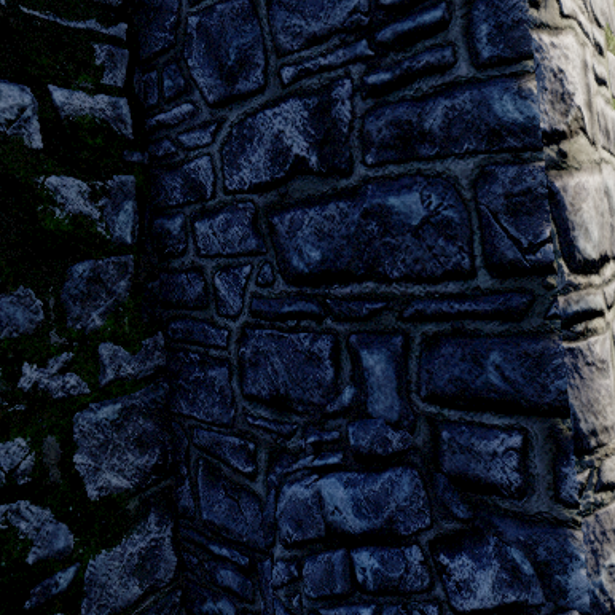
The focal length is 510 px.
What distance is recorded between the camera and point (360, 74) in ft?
8.97

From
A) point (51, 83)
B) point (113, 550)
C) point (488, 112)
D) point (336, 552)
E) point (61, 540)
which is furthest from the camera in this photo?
point (113, 550)

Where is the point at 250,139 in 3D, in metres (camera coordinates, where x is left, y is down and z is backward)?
(0.39, -1.14, -3.29)

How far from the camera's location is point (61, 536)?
357 centimetres

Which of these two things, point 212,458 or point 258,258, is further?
point 212,458

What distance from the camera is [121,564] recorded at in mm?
3964

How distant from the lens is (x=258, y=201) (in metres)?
3.33

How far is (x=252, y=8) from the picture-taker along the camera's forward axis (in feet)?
10.2

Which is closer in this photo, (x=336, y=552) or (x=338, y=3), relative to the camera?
(x=338, y=3)

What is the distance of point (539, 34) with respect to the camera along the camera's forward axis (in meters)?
2.35

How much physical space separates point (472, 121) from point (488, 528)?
1986mm

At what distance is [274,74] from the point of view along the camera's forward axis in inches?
121

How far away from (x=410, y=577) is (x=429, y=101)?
241 cm

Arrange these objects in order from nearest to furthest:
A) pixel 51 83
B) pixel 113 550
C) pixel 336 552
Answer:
pixel 336 552, pixel 51 83, pixel 113 550

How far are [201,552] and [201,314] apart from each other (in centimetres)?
188

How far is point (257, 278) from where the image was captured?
345 centimetres

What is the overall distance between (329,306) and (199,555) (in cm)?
245

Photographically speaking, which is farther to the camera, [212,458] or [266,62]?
[212,458]

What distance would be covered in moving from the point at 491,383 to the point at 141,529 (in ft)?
9.59

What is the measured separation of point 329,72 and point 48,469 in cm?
314

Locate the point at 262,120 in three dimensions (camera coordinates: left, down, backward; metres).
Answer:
(0.30, -1.24, -3.20)

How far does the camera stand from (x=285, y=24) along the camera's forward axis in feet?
9.74

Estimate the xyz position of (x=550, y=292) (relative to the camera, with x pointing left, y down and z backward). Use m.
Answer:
(-1.11, -0.09, -2.49)
